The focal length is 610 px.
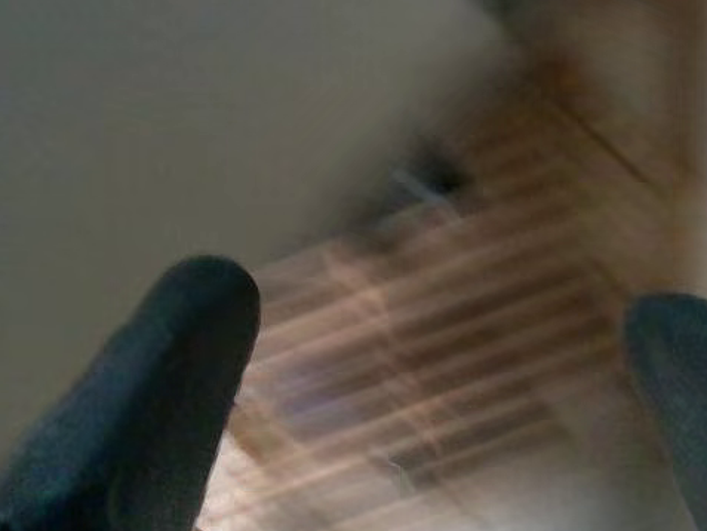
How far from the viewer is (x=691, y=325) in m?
0.079

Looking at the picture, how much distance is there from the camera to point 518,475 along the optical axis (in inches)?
31.68

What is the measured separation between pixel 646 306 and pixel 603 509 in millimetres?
859

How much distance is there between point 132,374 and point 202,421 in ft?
0.057

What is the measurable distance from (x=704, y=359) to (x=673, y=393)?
0.013m

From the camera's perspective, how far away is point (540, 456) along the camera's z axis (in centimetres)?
79.8

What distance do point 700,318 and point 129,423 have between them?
0.237 ft

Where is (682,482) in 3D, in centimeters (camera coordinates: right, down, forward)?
(4.6, 3.0, 8.1)

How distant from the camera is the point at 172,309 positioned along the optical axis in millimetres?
81

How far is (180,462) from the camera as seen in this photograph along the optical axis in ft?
0.247

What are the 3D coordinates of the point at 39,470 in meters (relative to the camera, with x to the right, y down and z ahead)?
(-0.030, 0.019, 0.059)

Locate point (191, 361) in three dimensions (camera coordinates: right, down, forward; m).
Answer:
(-0.020, 0.012, 0.077)

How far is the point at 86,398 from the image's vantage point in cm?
6.6

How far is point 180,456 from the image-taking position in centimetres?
7.5

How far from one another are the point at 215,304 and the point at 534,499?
846 millimetres

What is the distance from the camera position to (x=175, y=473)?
74 mm

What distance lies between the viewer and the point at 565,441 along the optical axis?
2.603 feet
